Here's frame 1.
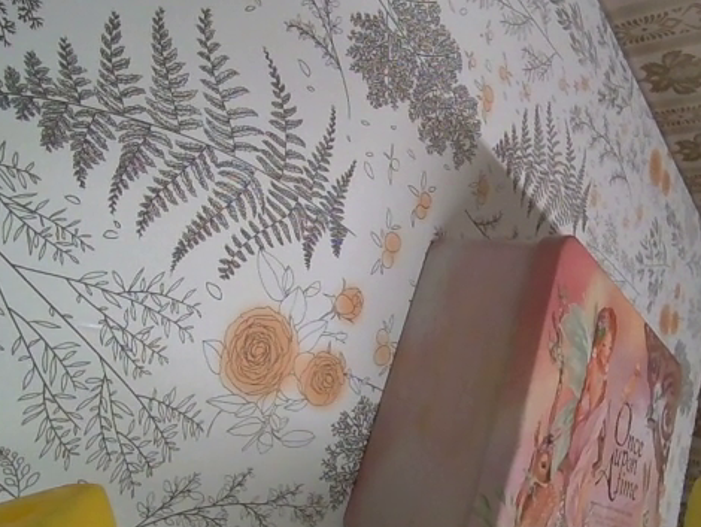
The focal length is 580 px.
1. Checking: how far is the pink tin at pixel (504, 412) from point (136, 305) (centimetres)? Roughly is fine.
16
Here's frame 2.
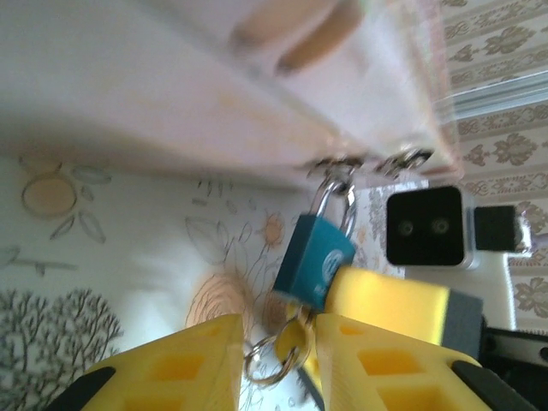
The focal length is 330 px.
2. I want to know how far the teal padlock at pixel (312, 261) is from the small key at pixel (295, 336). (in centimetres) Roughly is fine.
3
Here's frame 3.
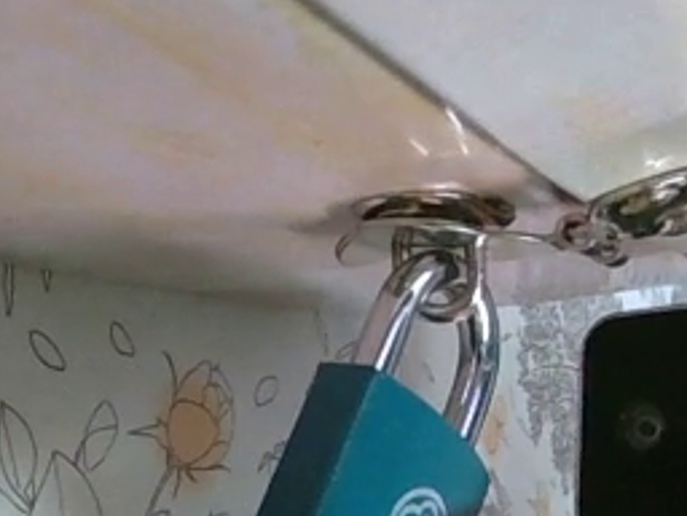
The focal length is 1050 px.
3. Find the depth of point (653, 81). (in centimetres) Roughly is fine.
7
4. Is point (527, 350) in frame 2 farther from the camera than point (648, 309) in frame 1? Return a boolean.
false
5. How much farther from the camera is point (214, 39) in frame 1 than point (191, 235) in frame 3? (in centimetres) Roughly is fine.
13
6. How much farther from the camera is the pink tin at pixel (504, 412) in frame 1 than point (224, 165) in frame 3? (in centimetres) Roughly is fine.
17
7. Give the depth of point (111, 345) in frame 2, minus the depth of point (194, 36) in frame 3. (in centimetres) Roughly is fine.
3
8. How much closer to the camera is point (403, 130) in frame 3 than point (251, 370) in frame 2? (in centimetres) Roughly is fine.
6
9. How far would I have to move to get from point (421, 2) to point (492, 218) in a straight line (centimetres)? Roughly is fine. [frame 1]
14
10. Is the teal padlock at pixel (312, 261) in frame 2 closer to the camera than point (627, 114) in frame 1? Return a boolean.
true
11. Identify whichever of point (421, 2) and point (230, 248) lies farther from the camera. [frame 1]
point (421, 2)
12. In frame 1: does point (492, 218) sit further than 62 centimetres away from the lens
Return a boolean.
false
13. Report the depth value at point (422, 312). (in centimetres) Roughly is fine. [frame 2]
9
